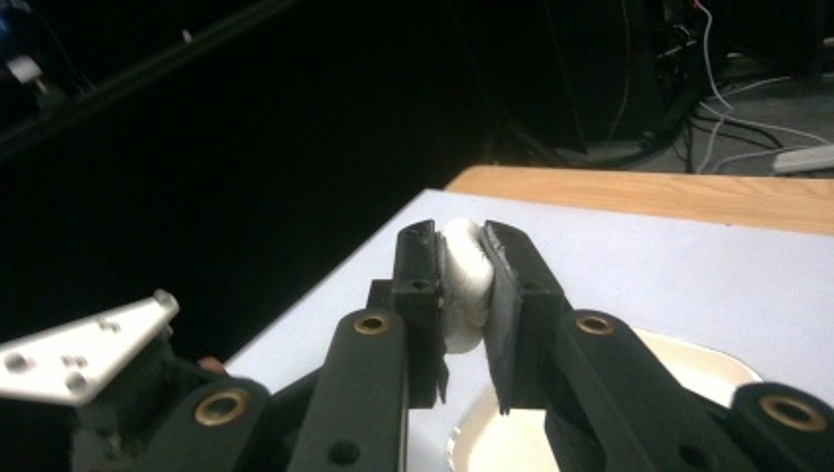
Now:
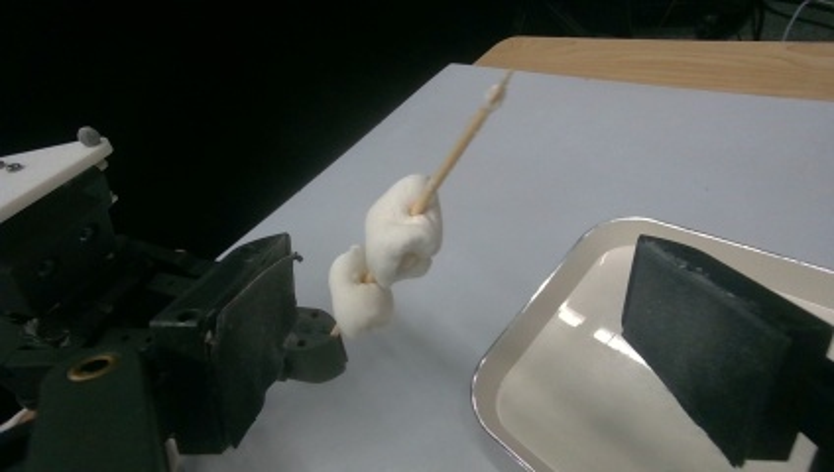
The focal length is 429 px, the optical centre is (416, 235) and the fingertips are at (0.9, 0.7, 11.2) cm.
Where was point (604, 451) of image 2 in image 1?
out of view
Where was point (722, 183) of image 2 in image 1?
[628, 282]
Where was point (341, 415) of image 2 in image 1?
out of view
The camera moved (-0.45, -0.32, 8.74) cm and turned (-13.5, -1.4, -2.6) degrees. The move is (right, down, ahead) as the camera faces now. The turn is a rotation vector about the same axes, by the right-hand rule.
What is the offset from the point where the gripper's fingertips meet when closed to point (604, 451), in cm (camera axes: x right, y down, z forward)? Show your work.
Same point in image 1: out of view, so can't triangulate
Depth: about 19.3 cm
Right of the camera: about 8.6 cm
Down from the camera: about 9.8 cm
From the fingertips = (right, down, depth) - fingertips = (8.6, 9.8, 19.3) - (0.9, 0.7, 11.2) = (7.7, 9.1, 8.1) cm
Is that point where the fingertips would close? no
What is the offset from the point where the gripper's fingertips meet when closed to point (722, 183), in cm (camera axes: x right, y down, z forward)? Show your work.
Same point in image 1: (628, 282)
Lens distortion: small
Without the rotation = (628, 282) rotated by (13.5, 1.4, 2.6) degrees = (641, 190)
Disparity in x = 641 - 722 = -81 px
Pixels from centre = 641 - 416 = 225 px
Depth = (focal length * move right - pixels from centre * move ahead) / disparity = (429 * (-0.45) - 225 * 8.74) / (-81) = (-193.05 - 1966.5) / (-81) = -2159.55 / (-81) = 26.7 cm
Right of the camera: about 19.3 cm
Down from the camera: about -3.3 cm
From the fingertips = (right, down, depth) - fingertips = (19.3, -3.3, 26.7) - (0.9, 0.7, 11.2) = (18.4, -4.0, 15.5) cm
Is that point where the fingertips would close? no
